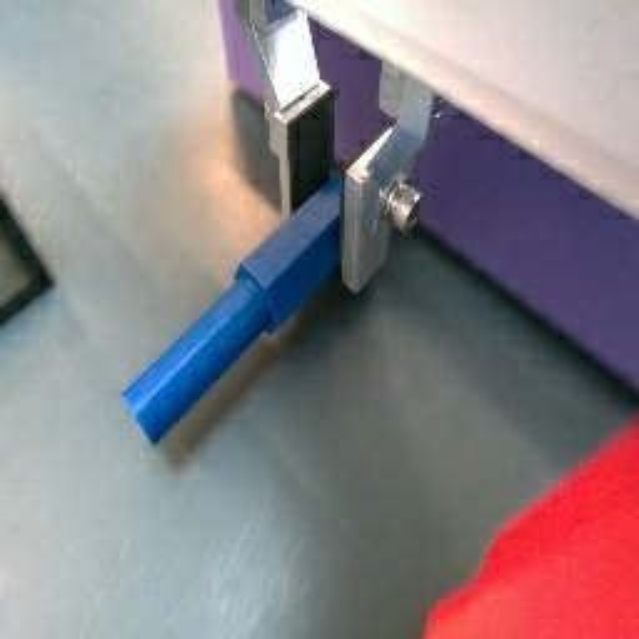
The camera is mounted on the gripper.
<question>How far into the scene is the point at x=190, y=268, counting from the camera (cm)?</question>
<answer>It's about 16.1 cm away.</answer>
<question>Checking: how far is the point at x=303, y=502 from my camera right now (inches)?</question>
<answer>Close to 4.7 in.</answer>
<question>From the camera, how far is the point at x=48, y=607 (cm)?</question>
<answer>Maybe 10.6 cm.</answer>
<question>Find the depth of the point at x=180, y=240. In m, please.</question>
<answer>The depth is 0.168 m.</answer>
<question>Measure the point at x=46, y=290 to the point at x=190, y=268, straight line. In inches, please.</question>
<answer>2.3 in or so.</answer>
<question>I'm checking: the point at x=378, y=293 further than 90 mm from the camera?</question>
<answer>yep</answer>
